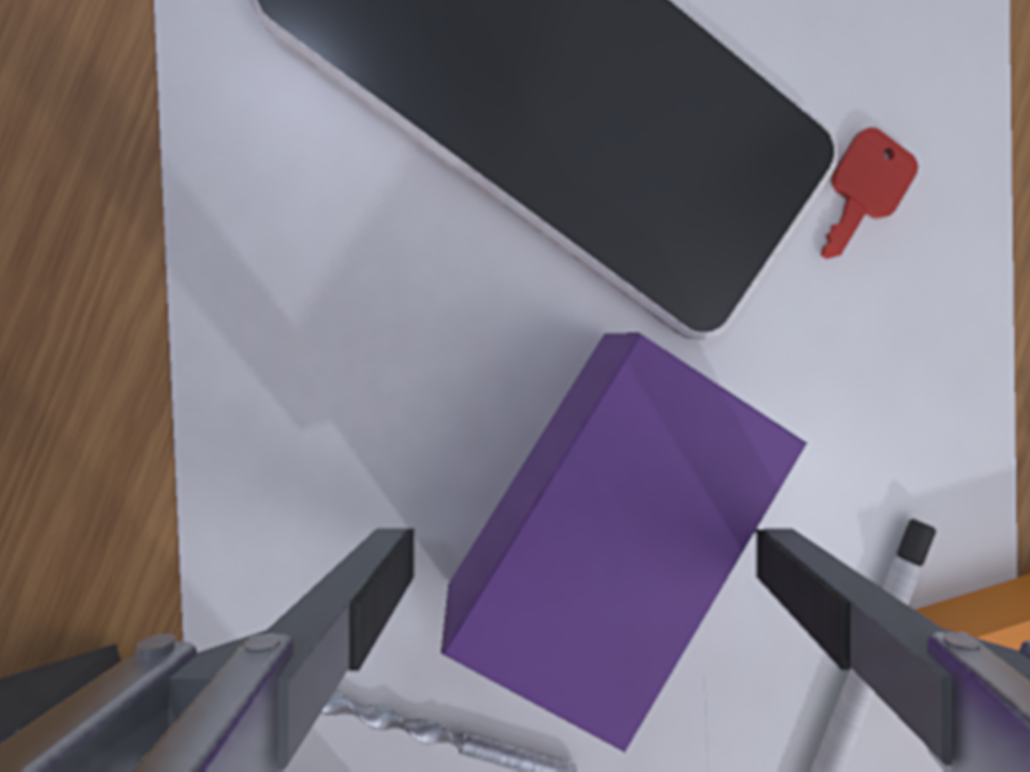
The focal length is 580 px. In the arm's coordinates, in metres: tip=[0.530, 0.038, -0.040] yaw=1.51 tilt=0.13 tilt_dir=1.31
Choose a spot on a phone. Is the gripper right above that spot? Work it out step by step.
Phone: pixel (560, 96)
Where the gripper would land: (569, 519)
Error right in the image: about -0.004 m
Error up in the image: about 0.122 m
Image right, in the arm's axes = (cos(yaw), sin(yaw)) = (cos(1.51), sin(1.51)) = (0.061, 0.998)
Image up, in the arm's axes = (-sin(yaw), cos(yaw)) = (-0.998, 0.061)
Move = error right * image right + error up * image up = -0.004 * (0.061, 0.998) + 0.122 * (-0.998, 0.061) = (-0.122, 0.003) m
Target = tip + move = (0.530, 0.038) + (-0.122, 0.003) = (0.408, 0.041) m
Length of the move = sqrt((-0.122)^2 + 0.003^2) = 0.122 m
Lined up (within 0.02 m)? 0.122 >= 0.02, so no
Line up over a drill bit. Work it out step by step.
Drill bit: pixel (441, 735)
Where the gripper would land: (569, 519)
Error right in the image: about -0.037 m
Error up in the image: about -0.059 m
Image right, in the arm's axes = (cos(yaw), sin(yaw)) = (cos(1.51), sin(1.51)) = (0.061, 0.998)
Image up, in the arm's axes = (-sin(yaw), cos(yaw)) = (-0.998, 0.061)
Move = error right * image right + error up * image up = -0.037 * (0.061, 0.998) + (-0.059) * (-0.998, 0.061) = (0.057, -0.041) m
Target = tip + move = (0.530, 0.038) + (0.057, -0.041) = (0.587, -0.003) m
Length of the move = sqrt(0.057^2 + (-0.041)^2) = 0.070 m
Already lined up (within 0.02 m)? 0.070 >= 0.02, so no
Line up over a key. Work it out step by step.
Key: pixel (869, 183)
Where the gripper would land: (569, 519)
Error right in the image: about 0.094 m
Error up in the image: about 0.103 m
Image right, in the arm's axes = (cos(yaw), sin(yaw)) = (cos(1.51), sin(1.51)) = (0.061, 0.998)
Image up, in the arm's axes = (-sin(yaw), cos(yaw)) = (-0.998, 0.061)
Move = error right * image right + error up * image up = 0.094 * (0.061, 0.998) + 0.103 * (-0.998, 0.061) = (-0.097, 0.100) m
Target = tip + move = (0.530, 0.038) + (-0.097, 0.100) = (0.433, 0.138) m
Length of the move = sqrt((-0.097)^2 + 0.100^2) = 0.139 m
Already lined up (within 0.02 m)? 0.139 >= 0.02, so no
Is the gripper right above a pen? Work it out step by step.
Pen: pixel (853, 687)
Where the gripper would land: (569, 519)
Error right in the image: about 0.089 m
Error up in the image: about -0.055 m
Image right, in the arm's axes = (cos(yaw), sin(yaw)) = (cos(1.51), sin(1.51)) = (0.061, 0.998)
Image up, in the arm's axes = (-sin(yaw), cos(yaw)) = (-0.998, 0.061)
Move = error right * image right + error up * image up = 0.089 * (0.061, 0.998) + (-0.055) * (-0.998, 0.061) = (0.060, 0.085) m
Target = tip + move = (0.530, 0.038) + (0.060, 0.085) = (0.590, 0.123) m
Length of the move = sqrt(0.060^2 + 0.085^2) = 0.104 m
Lined up (within 0.02 m)? 0.104 >= 0.02, so no
